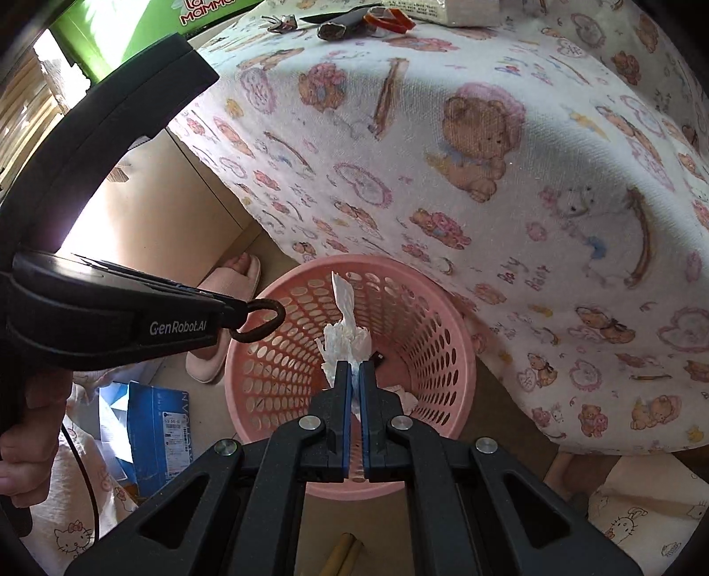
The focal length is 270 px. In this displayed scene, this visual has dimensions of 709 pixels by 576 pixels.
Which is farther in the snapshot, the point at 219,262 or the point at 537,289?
the point at 219,262

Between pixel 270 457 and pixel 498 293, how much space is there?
15.6 cm

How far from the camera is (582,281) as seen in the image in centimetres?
7.8

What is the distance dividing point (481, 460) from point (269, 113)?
0.530ft

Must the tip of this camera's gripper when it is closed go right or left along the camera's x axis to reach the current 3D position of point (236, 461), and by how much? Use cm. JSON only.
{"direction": "left", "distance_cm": 3.4}

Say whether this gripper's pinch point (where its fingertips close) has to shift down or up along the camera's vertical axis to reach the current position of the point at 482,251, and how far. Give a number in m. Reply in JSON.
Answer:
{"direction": "up", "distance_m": 0.059}

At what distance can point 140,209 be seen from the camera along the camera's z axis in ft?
0.982

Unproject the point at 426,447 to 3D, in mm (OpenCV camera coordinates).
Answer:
(20, 42, 66)

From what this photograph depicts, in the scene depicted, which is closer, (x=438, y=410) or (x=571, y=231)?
(x=571, y=231)

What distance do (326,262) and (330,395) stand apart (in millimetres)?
198

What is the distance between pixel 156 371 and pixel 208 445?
0.735 feet

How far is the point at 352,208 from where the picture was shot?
17.4 centimetres

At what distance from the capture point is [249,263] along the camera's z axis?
51.4 cm

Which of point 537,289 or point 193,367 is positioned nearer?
point 537,289

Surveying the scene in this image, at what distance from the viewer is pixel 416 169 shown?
3.61 inches

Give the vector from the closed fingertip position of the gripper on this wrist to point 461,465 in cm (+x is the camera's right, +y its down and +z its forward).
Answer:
(3.0, 1.1, -6.7)

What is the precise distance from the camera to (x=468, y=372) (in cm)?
22.1

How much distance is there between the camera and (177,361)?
50.2 cm

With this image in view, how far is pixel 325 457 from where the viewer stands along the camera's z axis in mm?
68

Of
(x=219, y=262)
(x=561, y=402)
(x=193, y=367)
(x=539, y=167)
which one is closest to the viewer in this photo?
(x=539, y=167)

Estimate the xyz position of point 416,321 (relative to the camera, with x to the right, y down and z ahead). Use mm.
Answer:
(75, 28, 325)

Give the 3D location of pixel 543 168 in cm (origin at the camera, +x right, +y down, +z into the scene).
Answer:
(5.2, -3.6, 5.5)

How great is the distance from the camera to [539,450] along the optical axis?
335 mm

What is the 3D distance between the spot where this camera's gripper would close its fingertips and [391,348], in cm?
33.1

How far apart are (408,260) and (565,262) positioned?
155 millimetres

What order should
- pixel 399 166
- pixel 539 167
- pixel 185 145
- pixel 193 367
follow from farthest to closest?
pixel 193 367, pixel 185 145, pixel 399 166, pixel 539 167

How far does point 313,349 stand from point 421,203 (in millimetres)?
339
